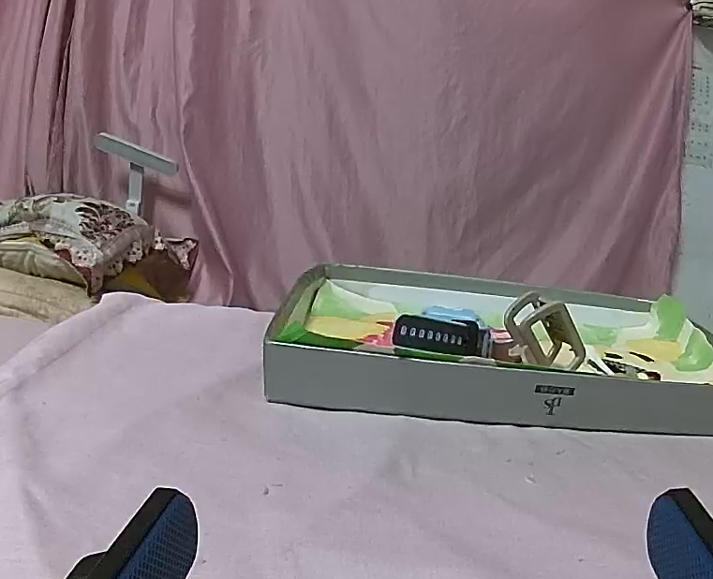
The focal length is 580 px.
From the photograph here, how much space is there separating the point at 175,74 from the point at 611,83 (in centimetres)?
107.4

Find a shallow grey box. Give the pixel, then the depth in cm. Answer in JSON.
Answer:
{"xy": [526, 402], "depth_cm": 30.9}

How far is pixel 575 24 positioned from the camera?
1230mm

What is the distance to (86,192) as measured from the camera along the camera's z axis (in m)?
1.410

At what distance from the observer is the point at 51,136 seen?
4.399 ft

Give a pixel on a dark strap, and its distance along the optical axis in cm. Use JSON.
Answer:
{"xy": [441, 334], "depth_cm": 31.1}

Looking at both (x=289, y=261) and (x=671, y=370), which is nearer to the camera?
(x=671, y=370)

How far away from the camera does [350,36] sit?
4.292 feet

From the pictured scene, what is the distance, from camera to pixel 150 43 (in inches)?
52.26

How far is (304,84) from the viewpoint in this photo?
134.5 cm

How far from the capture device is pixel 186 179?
1.373 metres

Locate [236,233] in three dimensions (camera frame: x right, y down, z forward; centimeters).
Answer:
(-29.8, -14.0, 140.8)

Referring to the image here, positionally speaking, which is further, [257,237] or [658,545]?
[257,237]

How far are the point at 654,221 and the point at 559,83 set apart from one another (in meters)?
0.427

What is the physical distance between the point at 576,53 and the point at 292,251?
85.7 centimetres

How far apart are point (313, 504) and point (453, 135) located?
123.6cm

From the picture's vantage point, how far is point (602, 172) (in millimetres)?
1322

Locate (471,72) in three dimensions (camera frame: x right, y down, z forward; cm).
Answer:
(26.6, -52.7, 130.0)

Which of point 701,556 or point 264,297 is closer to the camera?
point 701,556
